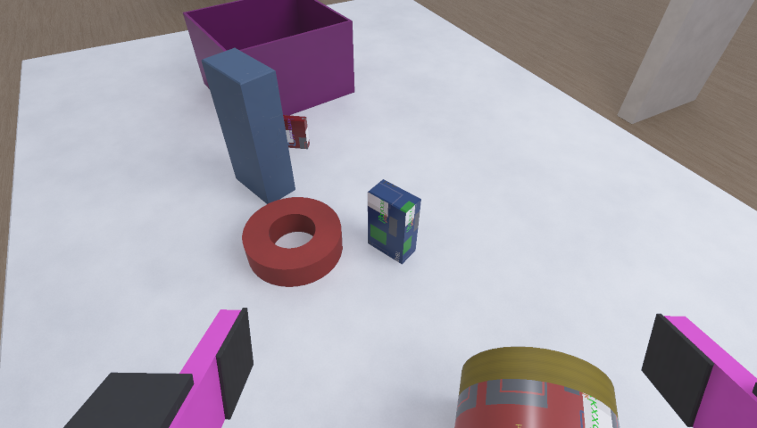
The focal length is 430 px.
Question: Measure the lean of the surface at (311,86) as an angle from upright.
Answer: Around 0°

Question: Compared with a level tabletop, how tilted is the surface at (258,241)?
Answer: Around 0°

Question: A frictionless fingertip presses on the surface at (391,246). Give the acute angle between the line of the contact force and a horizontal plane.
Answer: Around 0°

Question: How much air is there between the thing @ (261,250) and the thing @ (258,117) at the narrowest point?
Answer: Around 17 mm

